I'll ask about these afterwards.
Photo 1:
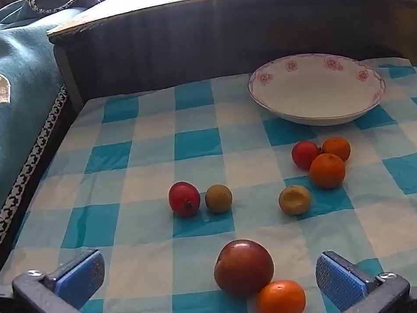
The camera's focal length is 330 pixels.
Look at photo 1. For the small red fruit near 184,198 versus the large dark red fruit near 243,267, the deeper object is the small red fruit.
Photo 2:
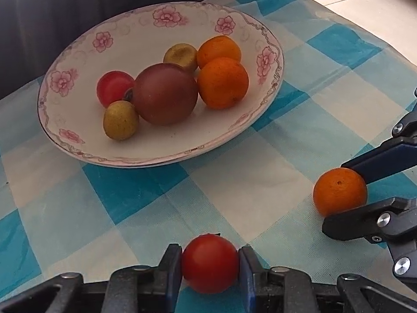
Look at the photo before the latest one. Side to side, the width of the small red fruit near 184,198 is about 2.8 cm.
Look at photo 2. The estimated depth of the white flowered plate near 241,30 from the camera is 24.0 cm.
